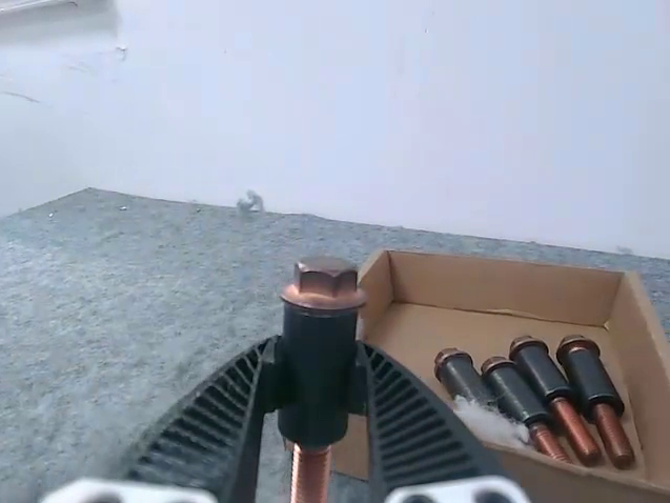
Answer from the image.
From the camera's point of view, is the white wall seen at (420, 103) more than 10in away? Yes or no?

yes

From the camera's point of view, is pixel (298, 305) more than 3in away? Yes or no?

yes

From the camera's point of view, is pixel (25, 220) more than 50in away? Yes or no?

no

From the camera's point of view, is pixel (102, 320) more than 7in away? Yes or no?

yes

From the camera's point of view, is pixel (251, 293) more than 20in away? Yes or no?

no

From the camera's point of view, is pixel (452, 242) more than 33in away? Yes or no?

no

